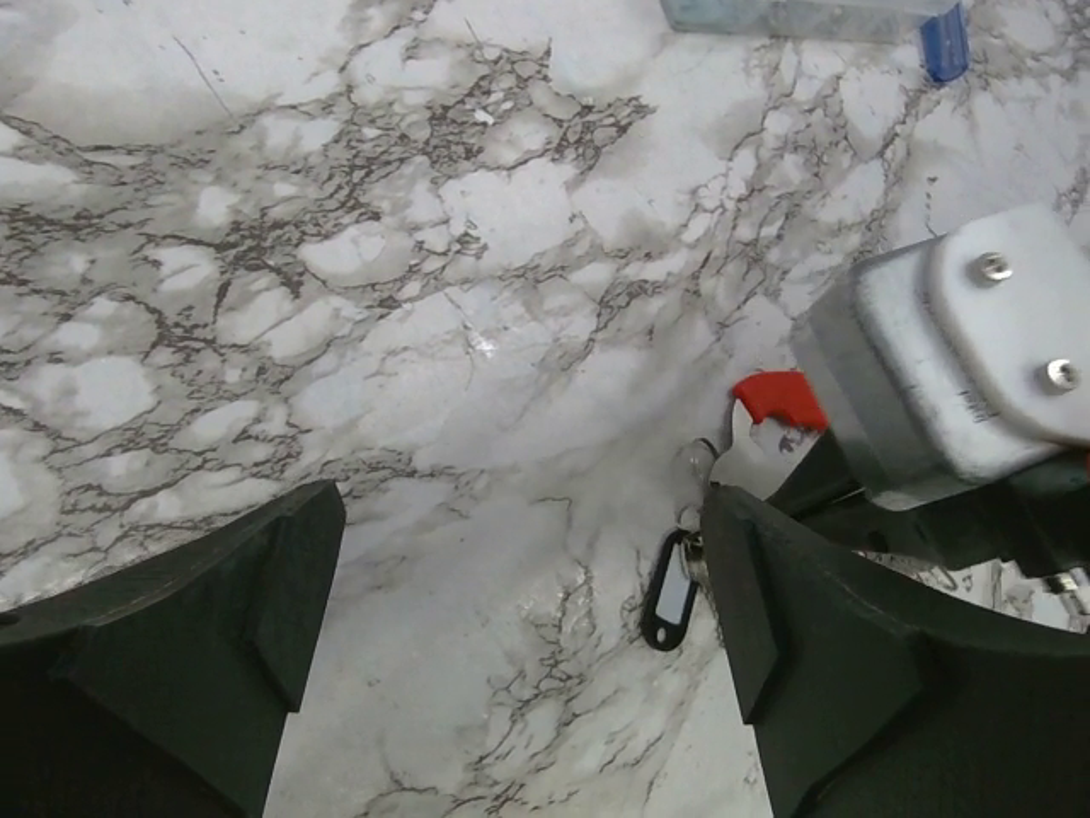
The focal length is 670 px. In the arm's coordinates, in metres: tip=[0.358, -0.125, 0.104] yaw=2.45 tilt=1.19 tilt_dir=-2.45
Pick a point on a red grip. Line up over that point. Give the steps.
Red grip: at (780, 396)
Spot straight below the gripper: (417, 537)
Gap right in the image ≈ 0.165 m
Gap up in the image ≈ 0.070 m
Image right, in the arm's axes = (cos(yaw), sin(yaw)) = (cos(2.45), sin(2.45)) = (-0.770, 0.638)
Image up, in the arm's axes = (-sin(yaw), cos(yaw)) = (-0.638, -0.770)
Move = gap right × image right + gap up × image up = 0.165 × (-0.770, 0.638) + 0.070 × (-0.638, -0.770) = (-0.172, 0.051) m
Target = tip + move = (0.358, -0.125) + (-0.172, 0.051) = (0.186, -0.074) m
Length of the move = √((-0.172)² + 0.051²) = 0.179 m
Already lined up (within 0.02 m)? 0.179 ≥ 0.02, so no
